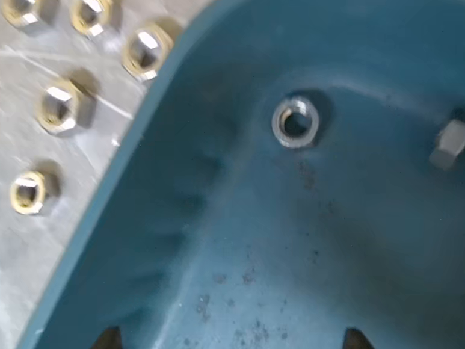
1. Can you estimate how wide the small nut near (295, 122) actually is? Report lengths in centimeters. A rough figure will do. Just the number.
2
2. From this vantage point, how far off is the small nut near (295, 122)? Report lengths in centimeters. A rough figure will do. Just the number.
17
